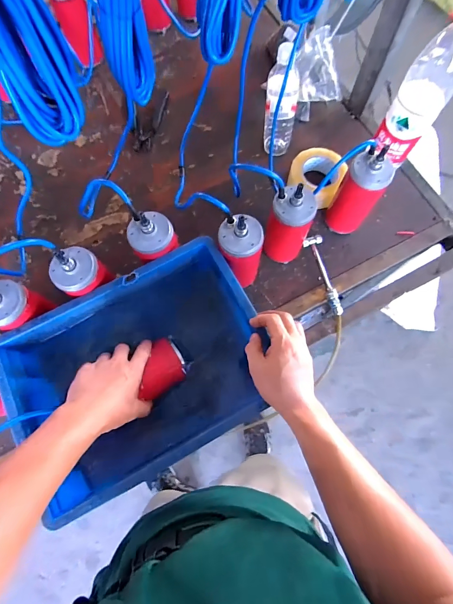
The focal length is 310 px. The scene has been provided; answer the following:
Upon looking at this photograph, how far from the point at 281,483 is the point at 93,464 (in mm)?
322

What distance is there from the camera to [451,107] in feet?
6.753

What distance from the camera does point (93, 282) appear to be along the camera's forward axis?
511 millimetres

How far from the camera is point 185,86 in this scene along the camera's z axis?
0.794 metres

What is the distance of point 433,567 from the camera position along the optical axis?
1.000 feet

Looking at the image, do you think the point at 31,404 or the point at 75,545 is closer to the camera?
the point at 31,404

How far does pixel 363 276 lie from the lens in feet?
2.237

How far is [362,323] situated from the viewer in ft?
4.845

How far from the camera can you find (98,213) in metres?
0.723

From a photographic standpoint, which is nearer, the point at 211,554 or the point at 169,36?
the point at 211,554

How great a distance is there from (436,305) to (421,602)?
1.302m

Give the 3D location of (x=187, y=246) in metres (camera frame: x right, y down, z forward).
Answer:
(-0.066, -0.095, 0.538)

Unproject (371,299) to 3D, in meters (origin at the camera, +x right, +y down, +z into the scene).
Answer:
(0.305, -0.006, 0.660)

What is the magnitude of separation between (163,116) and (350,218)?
1.698 feet

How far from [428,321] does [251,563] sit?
1.393m

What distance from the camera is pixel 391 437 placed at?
4.199 feet

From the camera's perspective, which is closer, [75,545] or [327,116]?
[327,116]

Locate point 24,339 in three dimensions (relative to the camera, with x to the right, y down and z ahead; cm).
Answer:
(-32.6, 6.1, 50.8)

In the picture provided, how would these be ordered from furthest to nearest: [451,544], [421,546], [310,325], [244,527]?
[451,544] > [310,325] > [244,527] > [421,546]

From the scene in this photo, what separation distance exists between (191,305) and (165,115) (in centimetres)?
51.3

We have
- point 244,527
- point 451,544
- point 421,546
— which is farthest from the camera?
point 451,544

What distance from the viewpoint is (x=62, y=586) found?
3.816 ft

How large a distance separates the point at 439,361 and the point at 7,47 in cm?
155.6
